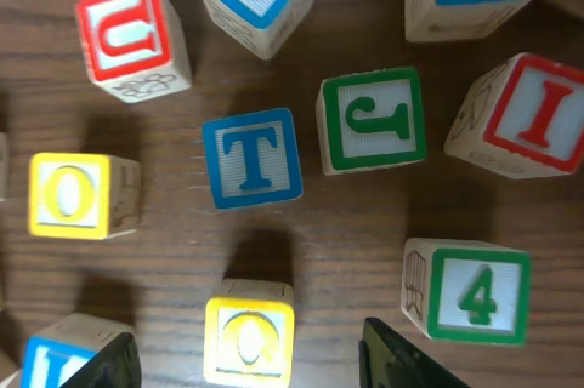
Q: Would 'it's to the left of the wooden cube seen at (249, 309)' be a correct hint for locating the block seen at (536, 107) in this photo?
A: no
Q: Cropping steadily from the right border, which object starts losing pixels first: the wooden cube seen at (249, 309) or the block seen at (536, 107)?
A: the block
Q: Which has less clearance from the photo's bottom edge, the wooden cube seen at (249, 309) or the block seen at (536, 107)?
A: the wooden cube
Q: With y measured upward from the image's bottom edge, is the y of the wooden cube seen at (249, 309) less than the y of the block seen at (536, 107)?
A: yes
